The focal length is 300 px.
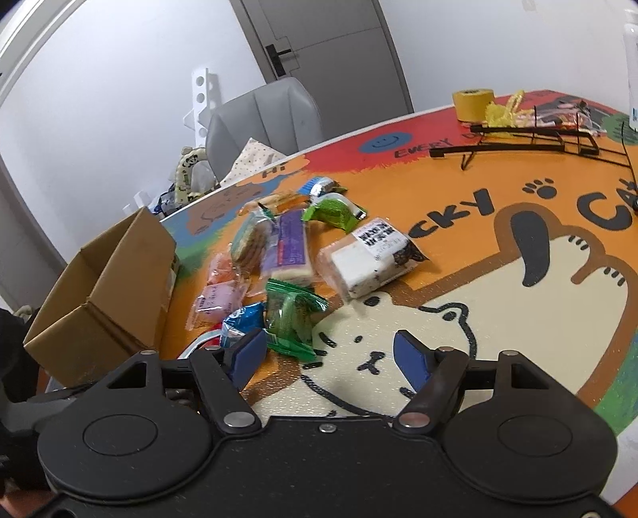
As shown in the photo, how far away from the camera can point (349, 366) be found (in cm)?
18.9

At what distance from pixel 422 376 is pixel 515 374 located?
3.2 centimetres

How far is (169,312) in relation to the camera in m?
0.314

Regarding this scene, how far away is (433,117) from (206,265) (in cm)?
48.7

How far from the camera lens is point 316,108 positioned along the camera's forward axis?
929mm

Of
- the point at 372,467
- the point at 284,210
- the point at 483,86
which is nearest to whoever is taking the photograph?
the point at 372,467

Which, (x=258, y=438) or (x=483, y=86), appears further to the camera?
(x=483, y=86)

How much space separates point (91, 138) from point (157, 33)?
93.3cm

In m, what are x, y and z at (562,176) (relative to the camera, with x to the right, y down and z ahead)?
(0.267, -0.099, 0.250)

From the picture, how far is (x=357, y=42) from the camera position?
5.033 ft

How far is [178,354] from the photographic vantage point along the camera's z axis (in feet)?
0.827

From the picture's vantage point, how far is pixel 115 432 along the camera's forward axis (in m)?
0.043

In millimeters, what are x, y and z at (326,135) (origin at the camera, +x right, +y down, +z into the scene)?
(-4, -445, 971)

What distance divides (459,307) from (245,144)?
1.084 meters

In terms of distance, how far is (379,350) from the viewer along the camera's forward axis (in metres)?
0.190

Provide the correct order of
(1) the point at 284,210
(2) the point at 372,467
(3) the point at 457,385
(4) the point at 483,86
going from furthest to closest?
(4) the point at 483,86, (1) the point at 284,210, (3) the point at 457,385, (2) the point at 372,467

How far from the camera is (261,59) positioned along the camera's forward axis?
1539mm

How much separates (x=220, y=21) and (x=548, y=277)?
6.894 feet

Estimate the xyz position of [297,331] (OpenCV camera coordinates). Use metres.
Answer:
(-0.020, 0.047, 0.201)

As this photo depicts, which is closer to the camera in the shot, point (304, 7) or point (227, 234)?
point (227, 234)

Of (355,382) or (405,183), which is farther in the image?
(405,183)

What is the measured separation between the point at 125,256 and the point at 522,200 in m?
0.405

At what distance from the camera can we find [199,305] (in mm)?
259
